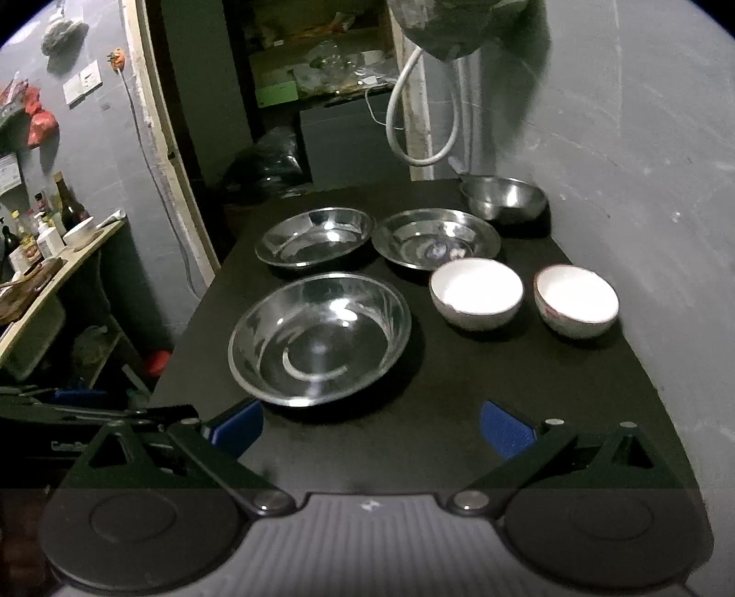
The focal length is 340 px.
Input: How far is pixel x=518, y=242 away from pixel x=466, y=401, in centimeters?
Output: 26.7 cm
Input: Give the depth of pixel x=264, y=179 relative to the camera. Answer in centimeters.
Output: 166.6 cm
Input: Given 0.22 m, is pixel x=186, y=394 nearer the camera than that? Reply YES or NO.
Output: NO
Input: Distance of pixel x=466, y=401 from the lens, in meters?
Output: 0.252 m
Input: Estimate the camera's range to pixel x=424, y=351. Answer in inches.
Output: 11.7 in
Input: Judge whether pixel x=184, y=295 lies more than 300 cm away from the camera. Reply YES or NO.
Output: NO
